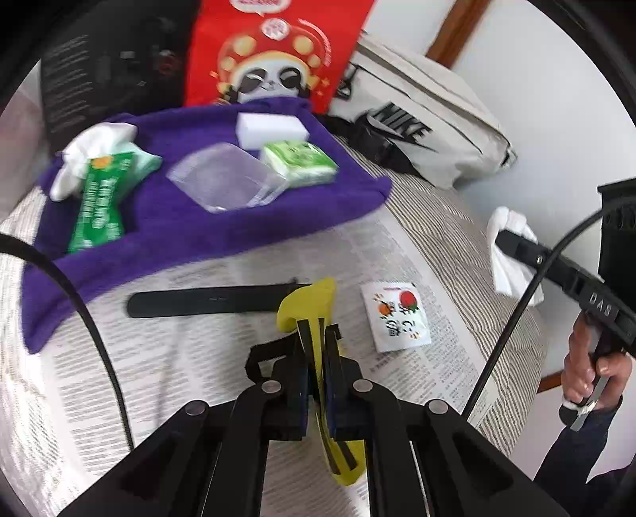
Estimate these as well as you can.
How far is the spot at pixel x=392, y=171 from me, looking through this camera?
Around 0.36 m.

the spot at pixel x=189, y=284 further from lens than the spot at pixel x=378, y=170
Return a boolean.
False

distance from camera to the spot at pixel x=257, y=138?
Around 0.25 m.

